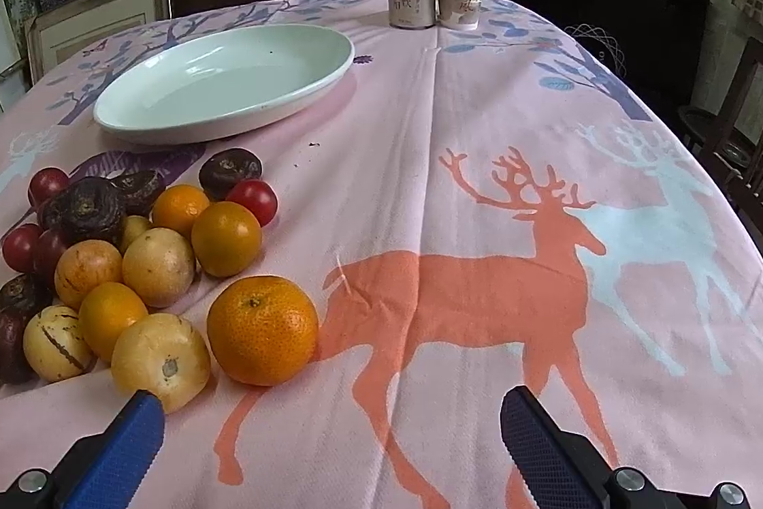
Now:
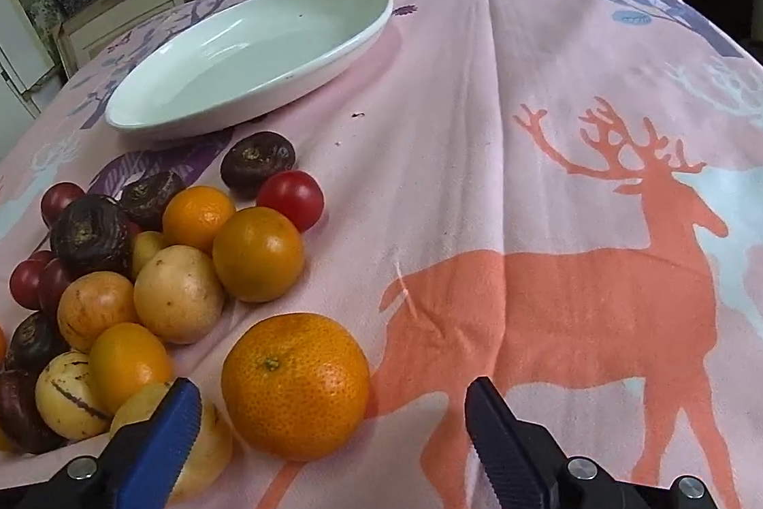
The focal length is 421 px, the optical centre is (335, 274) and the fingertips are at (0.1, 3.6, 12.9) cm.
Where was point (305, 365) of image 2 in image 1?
[278, 304]
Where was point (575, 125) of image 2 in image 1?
[488, 167]
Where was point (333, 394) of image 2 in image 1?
[294, 328]
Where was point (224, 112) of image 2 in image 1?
[203, 128]
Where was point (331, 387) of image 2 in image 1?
[294, 322]
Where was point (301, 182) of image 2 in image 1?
[263, 190]
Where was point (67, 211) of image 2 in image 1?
[71, 188]
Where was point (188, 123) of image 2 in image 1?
[171, 133]
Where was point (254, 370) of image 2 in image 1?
[240, 306]
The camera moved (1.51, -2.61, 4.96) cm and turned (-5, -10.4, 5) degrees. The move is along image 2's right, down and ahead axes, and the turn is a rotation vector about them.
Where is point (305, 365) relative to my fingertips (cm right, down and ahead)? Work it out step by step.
Match in image 1: (278, 304)
Lens distortion: small
With the camera's turn undone = (278, 304) rotated by (5, 10.4, -5) degrees = (356, 269)
Disparity in y = 269 - 365 = -96 px
Pixels from centre = 269 - 274 = -5 px
Depth = (focal length × move down - pixels from centre × move ahead) / disparity = (421 × (-2.61) - (-5) × 4.96) / (-96) = (-1098.81 - (-24.8)) / (-96) = -1074.01 / (-96) = 11.2 cm
Right of the camera = (x - centre x) × depth / focal length = (305 - 335) × 11.2 / 421 = -0.8 cm
Down from the camera = (y - centre y) × depth / focal length = (365 - 274) × 11.2 / 421 = 2.4 cm
Offset = (right, down, depth) - fingertips = (-0.8, 2.4, 11.2) - (0.1, 3.6, 12.9) = (-0.9, -1.2, -1.7) cm
Between the fingers? maybe
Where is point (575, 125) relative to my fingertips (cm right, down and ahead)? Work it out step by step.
Match in image 1: (488, 167)
Lens distortion: too large to triangulate
Depth ≈ 18.3 cm
Right of the camera ≈ 12.5 cm
Down from the camera ≈ -7.8 cm
Offset = (right, down, depth) - fingertips = (12.5, -7.8, 18.3) - (0.1, 3.6, 12.9) = (12.4, -11.4, 5.4) cm
Between the fingers? no
